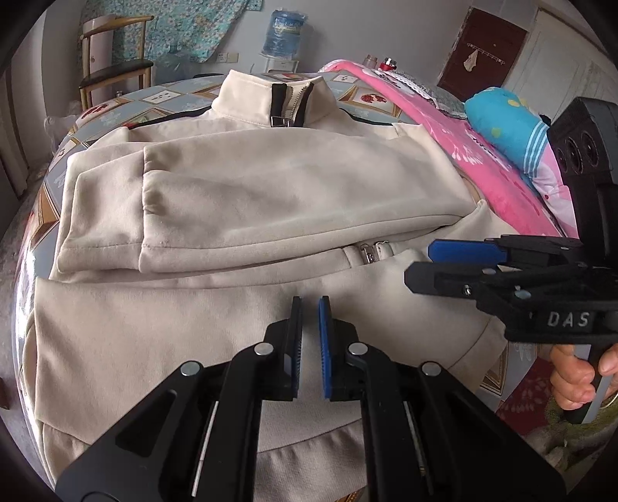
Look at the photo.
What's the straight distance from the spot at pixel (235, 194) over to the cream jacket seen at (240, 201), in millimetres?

Straight line: 8 millimetres.

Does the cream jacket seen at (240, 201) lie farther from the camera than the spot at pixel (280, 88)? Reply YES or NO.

NO

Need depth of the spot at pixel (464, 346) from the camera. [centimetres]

Approximately 12.1 centimetres.

